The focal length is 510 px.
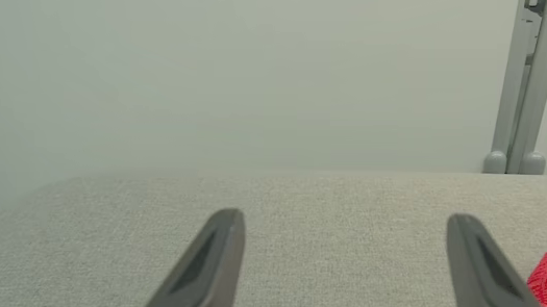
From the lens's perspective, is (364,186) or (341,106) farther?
(341,106)

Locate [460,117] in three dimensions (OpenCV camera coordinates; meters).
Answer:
(0.325, -0.065, 0.866)

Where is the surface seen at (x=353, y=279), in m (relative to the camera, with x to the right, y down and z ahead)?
(0.057, 0.089, 0.351)

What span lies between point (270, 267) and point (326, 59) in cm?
54.2

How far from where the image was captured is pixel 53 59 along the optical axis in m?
0.891

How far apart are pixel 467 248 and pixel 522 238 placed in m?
0.345

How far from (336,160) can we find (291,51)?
0.210m

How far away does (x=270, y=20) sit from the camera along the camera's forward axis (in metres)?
0.834

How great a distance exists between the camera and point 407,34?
0.819 meters

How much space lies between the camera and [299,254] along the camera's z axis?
383mm

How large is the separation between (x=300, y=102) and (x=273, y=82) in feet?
0.185

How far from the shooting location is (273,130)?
908mm

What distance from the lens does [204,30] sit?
849 mm

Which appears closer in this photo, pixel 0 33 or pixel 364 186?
pixel 364 186

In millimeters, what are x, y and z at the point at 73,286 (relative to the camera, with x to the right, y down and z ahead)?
(-142, 96, 371)

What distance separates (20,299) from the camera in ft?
1.192

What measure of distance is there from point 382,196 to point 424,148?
0.460m

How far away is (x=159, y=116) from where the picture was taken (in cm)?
91.6

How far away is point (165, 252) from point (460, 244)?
0.333 metres

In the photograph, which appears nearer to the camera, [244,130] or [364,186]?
[364,186]

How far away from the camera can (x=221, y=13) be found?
32.91 inches
